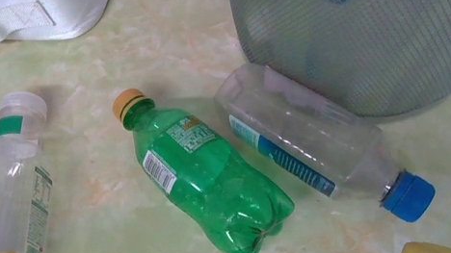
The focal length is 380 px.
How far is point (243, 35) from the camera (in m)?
0.324
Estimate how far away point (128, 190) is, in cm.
31.4
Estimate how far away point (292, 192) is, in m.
0.293
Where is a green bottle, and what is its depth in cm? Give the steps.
Position in the image: (236, 205)
Edge pixels: (169, 197), (221, 137)
Size in the image = sqrt((221 - 169)^2 + (197 - 137)^2) = 79 px
True size ≈ 5.5 cm
Depth = focal length * true size / size in the image = 380 * 5.5 / 79 = 26.5 cm
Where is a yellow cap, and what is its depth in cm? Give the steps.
Position in the image: (129, 97)
Edge pixels: (113, 114), (138, 90)
Size in the image = sqrt((138 - 113)^2 + (114 - 90)^2) = 35 px
True size ≈ 2.9 cm
Depth = focal length * true size / size in the image = 380 * 2.9 / 35 = 31.5 cm
